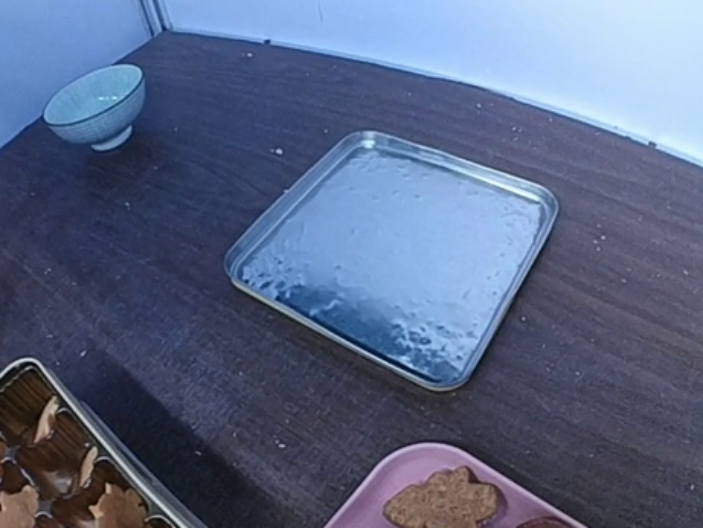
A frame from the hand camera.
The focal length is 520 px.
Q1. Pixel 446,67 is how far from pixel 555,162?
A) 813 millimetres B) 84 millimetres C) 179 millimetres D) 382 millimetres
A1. C)

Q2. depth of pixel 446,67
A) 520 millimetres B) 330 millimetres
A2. A)

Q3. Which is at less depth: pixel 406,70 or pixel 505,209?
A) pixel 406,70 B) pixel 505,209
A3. B)

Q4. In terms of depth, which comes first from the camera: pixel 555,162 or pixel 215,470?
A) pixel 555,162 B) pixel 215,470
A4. B)

